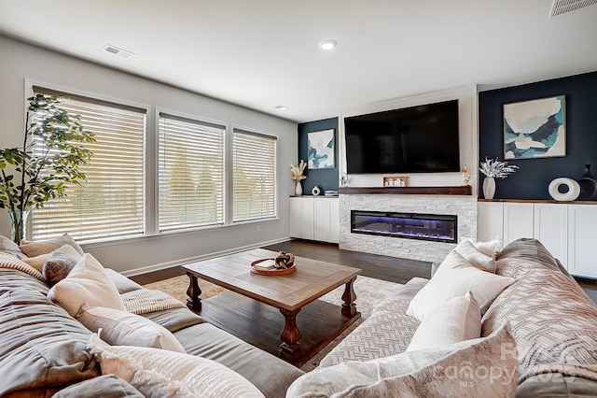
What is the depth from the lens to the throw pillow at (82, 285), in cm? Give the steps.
Edges: (77, 261), (126, 310)
Real span across the line of sight ≈ 29.7 cm
Span in pixels = √((126 − 77)² + (310 − 261)²) = 69 px
Focal length ≈ 270 px
Depth = focal length × real span / span in pixels = 270 × 29.7 / 69 = 116.2 cm
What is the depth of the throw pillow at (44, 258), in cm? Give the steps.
Edges: (29, 265), (77, 250)
Real span across the line of sight ≈ 30.6 cm
Span in pixels = √((77 − 29)² + (265 − 250)²) = 50 px
Depth = focal length × real span / span in pixels = 270 × 30.6 / 50 = 165.2 cm
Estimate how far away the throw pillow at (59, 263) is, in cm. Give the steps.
Edges: (73, 247), (45, 282)
Real span across the line of sight ≈ 23.2 cm
Span in pixels = √((73 − 45)² + (282 − 247)²) = 45 px
Depth = focal length × real span / span in pixels = 270 × 23.2 / 45 = 139.2 cm
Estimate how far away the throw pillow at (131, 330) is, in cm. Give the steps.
Edges: (76, 317), (186, 352)
Real span across the line of sight ≈ 37.7 cm
Span in pixels = √((186 − 76)² + (352 − 317)²) = 115 px
Depth = focal length × real span / span in pixels = 270 × 37.7 / 115 = 88.5 cm
